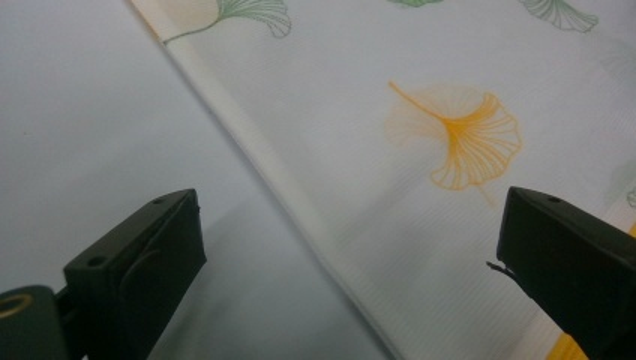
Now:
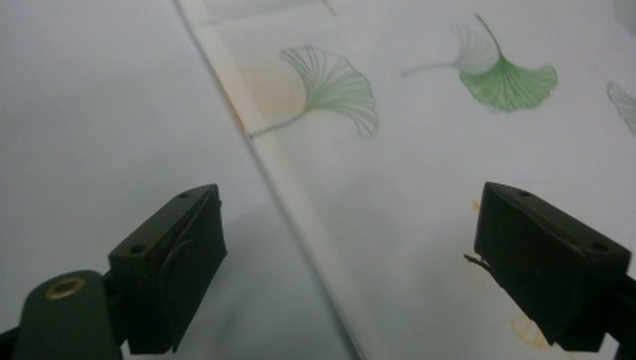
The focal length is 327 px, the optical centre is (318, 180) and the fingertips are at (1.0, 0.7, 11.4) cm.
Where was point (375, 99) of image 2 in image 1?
[287, 5]
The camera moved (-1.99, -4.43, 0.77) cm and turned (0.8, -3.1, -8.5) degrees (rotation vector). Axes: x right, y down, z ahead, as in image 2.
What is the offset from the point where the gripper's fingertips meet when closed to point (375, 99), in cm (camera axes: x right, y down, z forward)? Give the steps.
In image 1: (287, 5)
Lens distortion: small
Corrected for the turn = (287, 5) rotated by (-0.8, 3.1, 8.5) degrees = (330, 10)
Shift in y = 10 - 99 = -89 px
Pixels from centre = 10 - 180 = -170 px
Depth = (focal length * move down - pixels from centre * move ahead) / shift = (327 * (-4.43) - (-170) * 0.77) / (-89) = (-1448.61 - (-130.9)) / (-89) = -1317.71 / (-89) = 14.8 cm
Right of the camera = (x - centre x) * depth / focal length = (375 - 318) * 14.8 / 327 = 2.6 cm
Down from the camera = (y - centre y) * depth / focal length = (99 - 180) * 14.8 / 327 = -3.7 cm
Offset = (right, down, depth) - fingertips = (2.6, -3.7, 14.8) - (1.0, 0.7, 11.4) = (1.6, -4.4, 3.4) cm
Between the fingers? no
